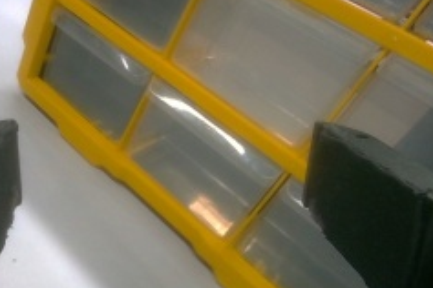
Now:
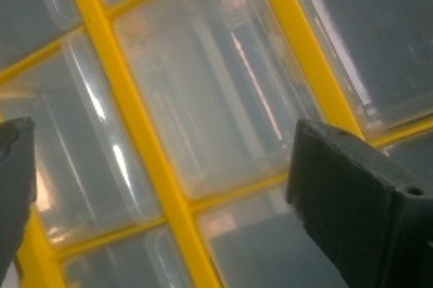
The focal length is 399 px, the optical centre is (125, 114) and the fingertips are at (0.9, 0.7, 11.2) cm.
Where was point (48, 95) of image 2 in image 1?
[166, 135]
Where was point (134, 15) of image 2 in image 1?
[185, 42]
